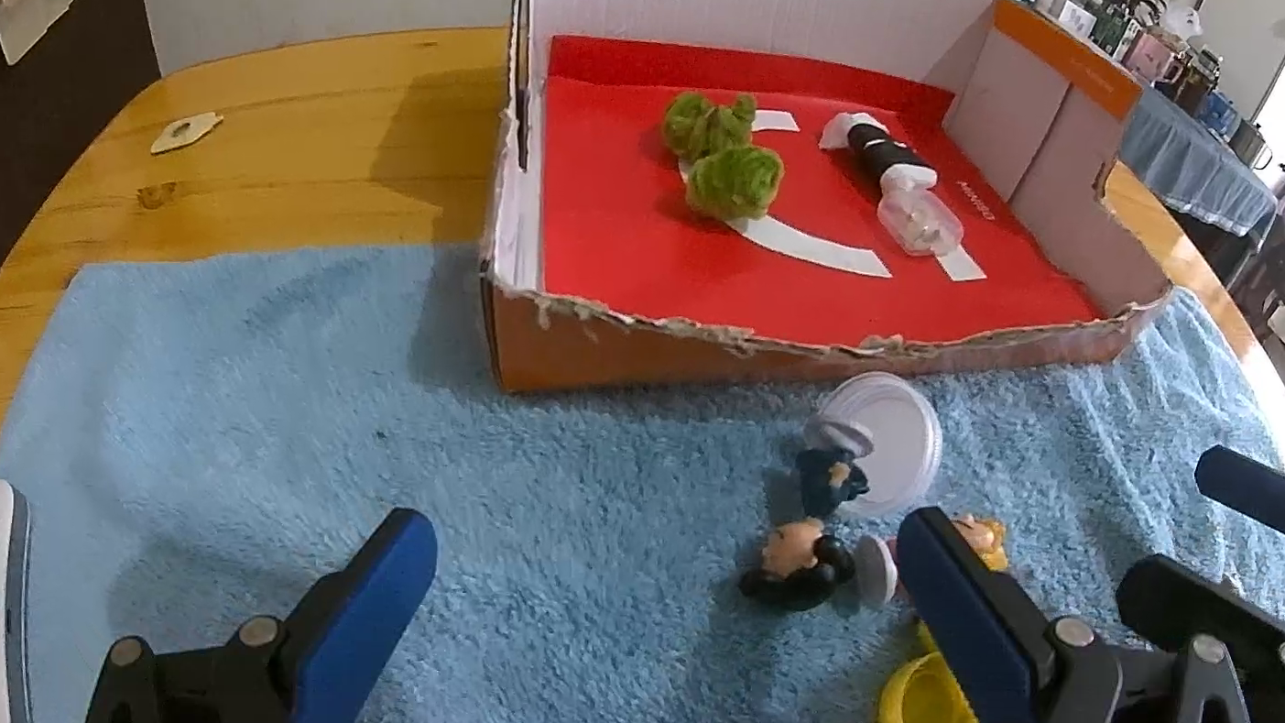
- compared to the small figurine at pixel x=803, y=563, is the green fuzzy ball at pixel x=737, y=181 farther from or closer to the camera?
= farther
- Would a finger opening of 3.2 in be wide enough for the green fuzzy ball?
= Yes.
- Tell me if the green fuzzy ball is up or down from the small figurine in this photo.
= up
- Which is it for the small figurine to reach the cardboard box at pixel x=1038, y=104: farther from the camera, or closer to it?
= farther
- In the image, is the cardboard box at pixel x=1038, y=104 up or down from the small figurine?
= up
